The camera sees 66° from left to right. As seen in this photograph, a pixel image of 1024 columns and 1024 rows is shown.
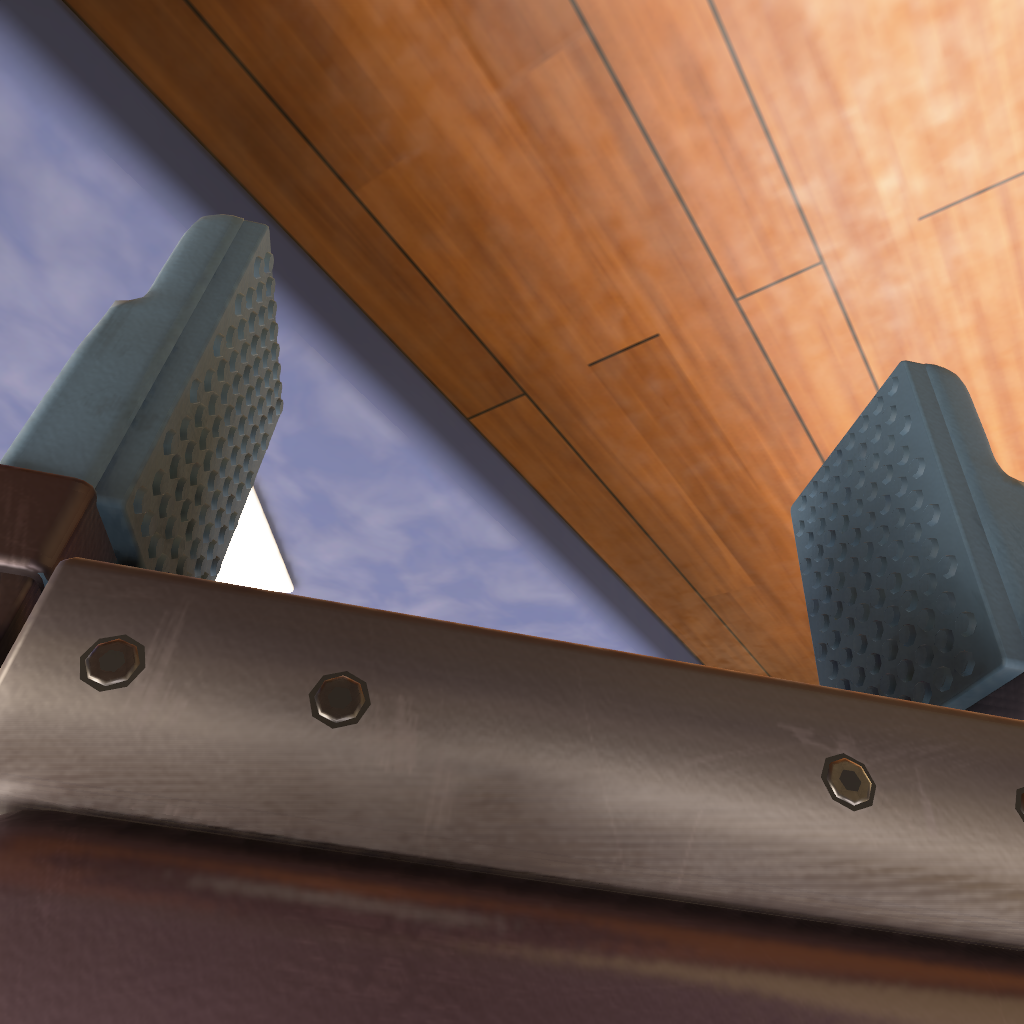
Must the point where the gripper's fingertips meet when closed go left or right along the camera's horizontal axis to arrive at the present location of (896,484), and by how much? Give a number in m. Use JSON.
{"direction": "right", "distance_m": 0.046}

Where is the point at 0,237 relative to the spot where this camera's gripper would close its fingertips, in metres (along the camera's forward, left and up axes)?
(0.199, 0.224, 0.094)

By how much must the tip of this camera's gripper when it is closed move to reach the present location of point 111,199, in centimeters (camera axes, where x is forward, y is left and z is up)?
(18.0, 16.7, 10.3)

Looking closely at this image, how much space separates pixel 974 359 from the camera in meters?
1.24

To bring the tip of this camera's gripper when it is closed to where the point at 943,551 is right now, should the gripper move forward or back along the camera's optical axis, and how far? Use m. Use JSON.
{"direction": "back", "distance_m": 0.029}

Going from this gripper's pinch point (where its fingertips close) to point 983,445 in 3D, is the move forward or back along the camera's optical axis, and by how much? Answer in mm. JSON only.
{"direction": "back", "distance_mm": 21}

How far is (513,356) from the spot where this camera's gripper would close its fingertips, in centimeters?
122.0

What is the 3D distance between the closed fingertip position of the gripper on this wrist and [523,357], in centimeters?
121.9

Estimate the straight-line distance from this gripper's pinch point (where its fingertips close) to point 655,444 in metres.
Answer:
1.36

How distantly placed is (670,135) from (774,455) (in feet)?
2.13

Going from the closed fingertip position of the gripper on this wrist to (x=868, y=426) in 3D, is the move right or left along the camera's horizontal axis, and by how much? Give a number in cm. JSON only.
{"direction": "right", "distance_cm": 4.8}

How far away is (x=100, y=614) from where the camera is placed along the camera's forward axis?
0.208 ft

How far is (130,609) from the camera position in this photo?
6.4 cm

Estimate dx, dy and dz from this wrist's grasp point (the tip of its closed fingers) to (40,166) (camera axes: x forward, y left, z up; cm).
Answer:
(17.1, 19.0, 11.2)

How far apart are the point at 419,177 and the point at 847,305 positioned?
663 millimetres

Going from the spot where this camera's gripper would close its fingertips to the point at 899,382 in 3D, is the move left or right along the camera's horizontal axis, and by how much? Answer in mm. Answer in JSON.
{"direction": "right", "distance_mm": 49}

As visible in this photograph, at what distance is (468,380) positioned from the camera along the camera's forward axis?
1.38 meters

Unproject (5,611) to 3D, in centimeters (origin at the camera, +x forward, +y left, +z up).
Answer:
(6.9, 4.5, -0.9)

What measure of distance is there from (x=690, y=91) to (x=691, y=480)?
737mm

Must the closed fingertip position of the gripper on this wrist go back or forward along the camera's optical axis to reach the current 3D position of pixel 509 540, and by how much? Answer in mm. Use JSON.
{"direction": "forward", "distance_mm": 337}
